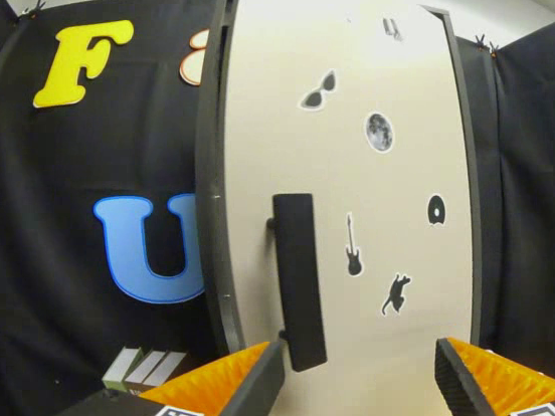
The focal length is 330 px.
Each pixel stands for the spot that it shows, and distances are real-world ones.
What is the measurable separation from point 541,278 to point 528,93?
0.789 metres

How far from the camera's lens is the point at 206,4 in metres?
0.863

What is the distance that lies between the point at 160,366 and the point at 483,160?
120.9 centimetres

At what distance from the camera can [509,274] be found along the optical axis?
37.33 inches

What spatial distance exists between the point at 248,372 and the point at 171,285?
0.749 meters

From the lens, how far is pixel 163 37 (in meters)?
0.819

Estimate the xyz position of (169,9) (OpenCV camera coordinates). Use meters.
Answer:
(-0.405, -0.707, 0.825)

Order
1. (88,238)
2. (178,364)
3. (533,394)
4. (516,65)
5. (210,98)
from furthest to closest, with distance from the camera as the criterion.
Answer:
(516,65) > (88,238) > (178,364) > (210,98) > (533,394)

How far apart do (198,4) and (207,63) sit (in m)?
0.724

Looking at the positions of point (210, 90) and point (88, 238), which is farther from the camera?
point (88, 238)

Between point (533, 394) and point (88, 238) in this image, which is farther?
point (88, 238)

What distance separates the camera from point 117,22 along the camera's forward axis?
76.7cm

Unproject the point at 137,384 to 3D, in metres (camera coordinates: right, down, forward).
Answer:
(-0.267, 0.340, 0.443)

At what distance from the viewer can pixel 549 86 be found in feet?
2.418

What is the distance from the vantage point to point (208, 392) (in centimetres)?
10.4

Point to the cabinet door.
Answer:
(360, 228)

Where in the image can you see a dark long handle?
(300, 280)

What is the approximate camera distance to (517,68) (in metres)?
0.877

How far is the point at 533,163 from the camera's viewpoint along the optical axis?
85.5 centimetres
